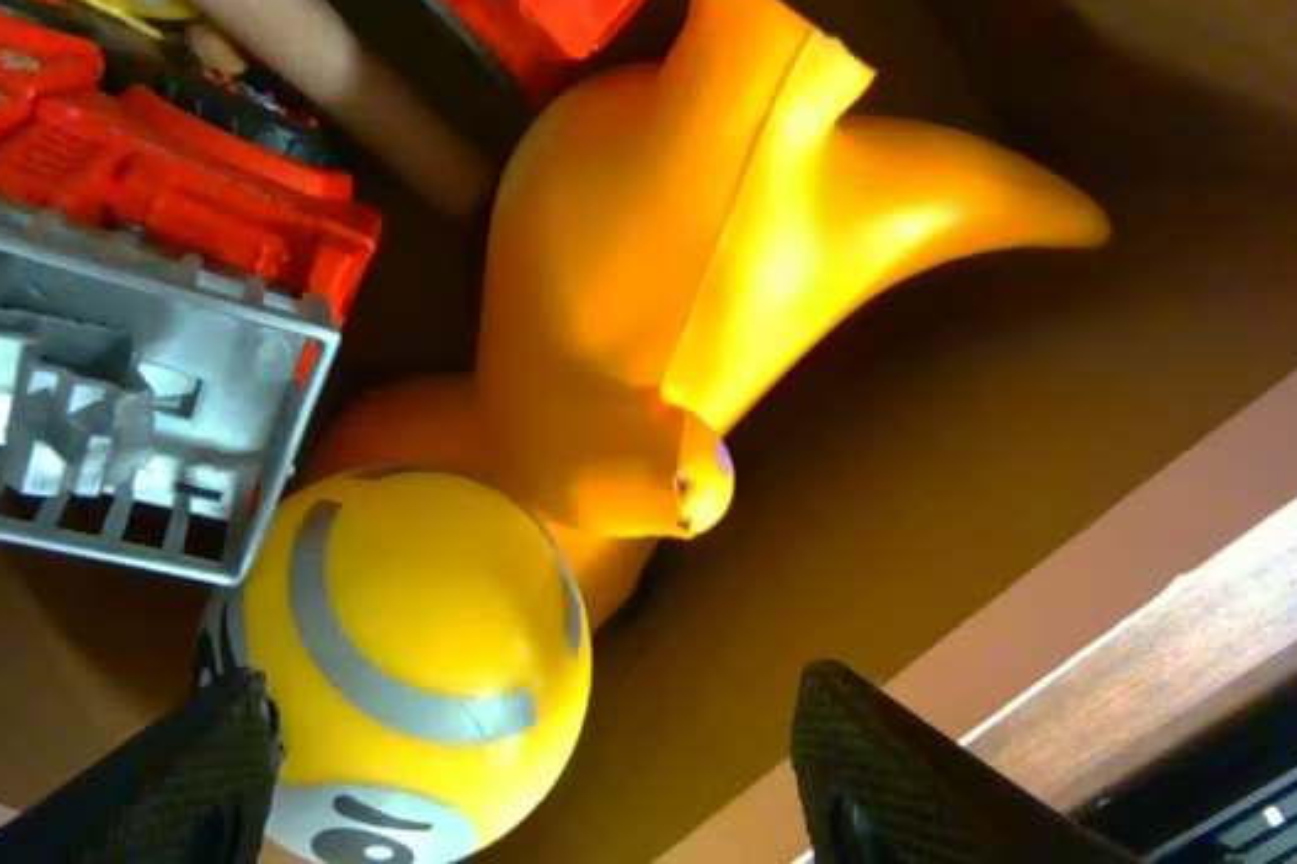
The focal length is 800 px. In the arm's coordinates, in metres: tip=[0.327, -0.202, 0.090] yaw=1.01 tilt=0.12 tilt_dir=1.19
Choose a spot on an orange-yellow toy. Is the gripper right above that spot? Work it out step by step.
Orange-yellow toy: pixel (717, 210)
Going straight down, the gripper lands at: (518, 600)
Gap right in the image ≈ 0.030 m
Gap up in the image ≈ 0.051 m
Image right, in the arm's axes = (cos(yaw), sin(yaw)) = (cos(1.01), sin(1.01)) = (0.532, 0.847)
Image up, in the arm's axes = (-sin(yaw), cos(yaw)) = (-0.847, 0.532)
Move = gap right · image right + gap up · image up = 0.030 · (0.532, 0.847) + 0.051 · (-0.847, 0.532) = (-0.027, 0.053) m
Goal = tip + move = (0.327, -0.202) + (-0.027, 0.053) = (0.300, -0.149) m
Length of the move = √((-0.027)² + 0.053²) = 0.059 m
Lined up (within 0.02 m)? 0.059 ≥ 0.02, so no
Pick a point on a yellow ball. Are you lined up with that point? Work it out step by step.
Yellow ball: pixel (404, 616)
Going straight down, the gripper lands at: (518, 600)
Gap right in the image ≈ -0.017 m
Gap up in the image ≈ 0.000 m
Image right, in the arm's axes = (cos(yaw), sin(yaw)) = (cos(1.01), sin(1.01)) = (0.532, 0.847)
Image up, in the arm's axes = (-sin(yaw), cos(yaw)) = (-0.847, 0.532)
Move = gap right · image right + gap up · image up = -0.017 · (0.532, 0.847) + 0.000 · (-0.847, 0.532) = (-0.009, -0.014) m
Goal = tip + move = (0.327, -0.202) + (-0.009, -0.014) = (0.318, -0.216) m
Length of the move = √((-0.009)² + (-0.014)²) = 0.017 m
Lined up (within 0.02 m)? 0.017 < 0.02, so yes
